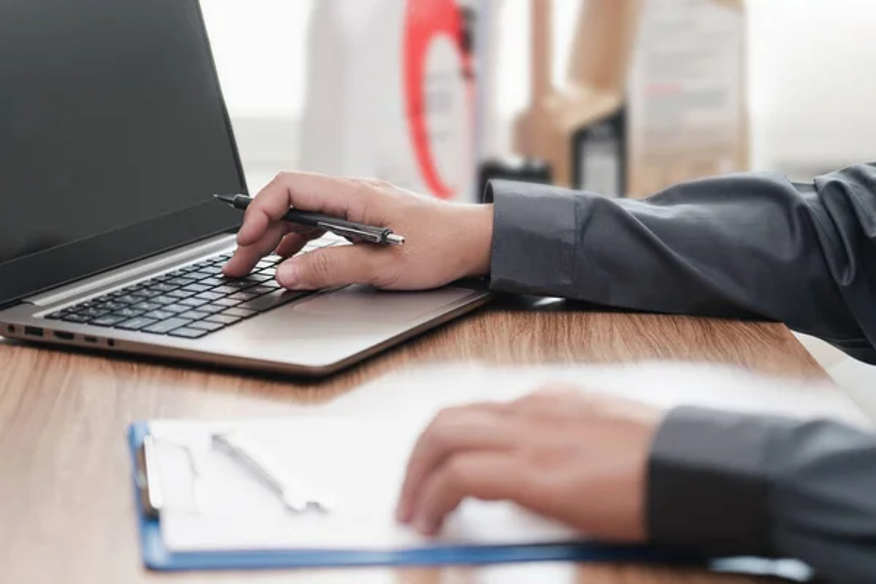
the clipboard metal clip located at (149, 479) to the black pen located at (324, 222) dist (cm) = 40.5
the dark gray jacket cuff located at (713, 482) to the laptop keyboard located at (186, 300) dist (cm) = 51.5
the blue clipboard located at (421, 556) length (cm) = 33.1
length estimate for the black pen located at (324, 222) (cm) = 14.0
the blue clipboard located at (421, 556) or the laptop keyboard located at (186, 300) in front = blue clipboard
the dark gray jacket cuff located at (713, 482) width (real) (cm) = 7.1
